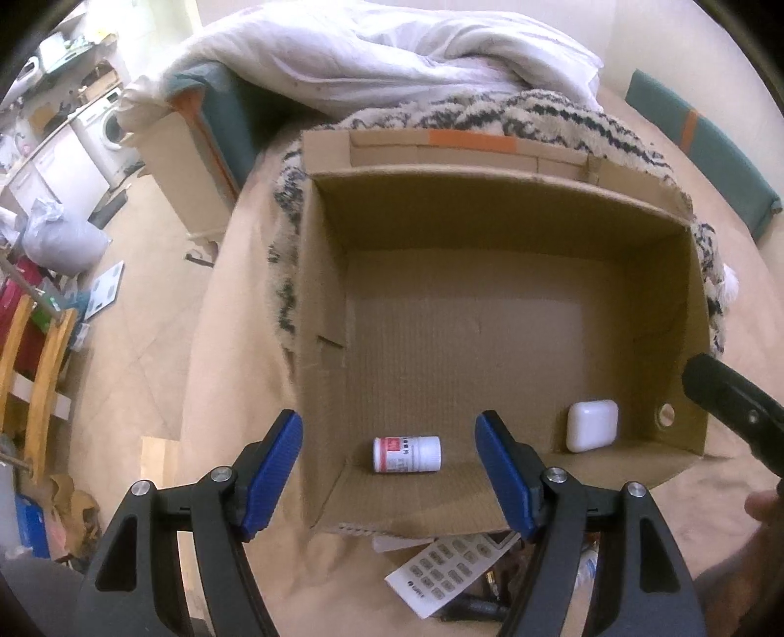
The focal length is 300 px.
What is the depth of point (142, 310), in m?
0.877
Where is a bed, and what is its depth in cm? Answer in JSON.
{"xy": [235, 392], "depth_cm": 24.8}
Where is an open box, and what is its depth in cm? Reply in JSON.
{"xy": [490, 304], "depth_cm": 23.7}
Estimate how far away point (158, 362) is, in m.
0.782
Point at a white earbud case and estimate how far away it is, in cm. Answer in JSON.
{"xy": [592, 425], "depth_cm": 20.2}
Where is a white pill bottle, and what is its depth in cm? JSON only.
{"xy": [407, 454], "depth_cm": 19.9}
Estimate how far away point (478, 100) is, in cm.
30.4
